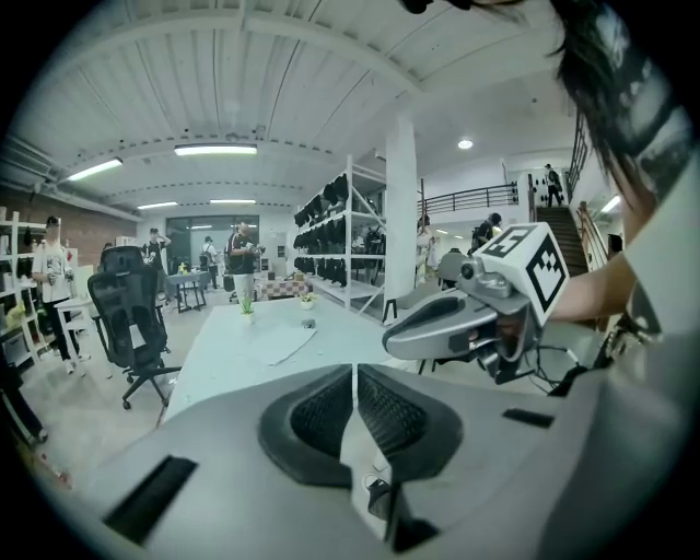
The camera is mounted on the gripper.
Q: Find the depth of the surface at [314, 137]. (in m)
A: 2.15 m
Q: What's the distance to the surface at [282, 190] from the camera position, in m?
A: 4.38 m
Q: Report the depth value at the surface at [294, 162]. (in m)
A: 2.95 m
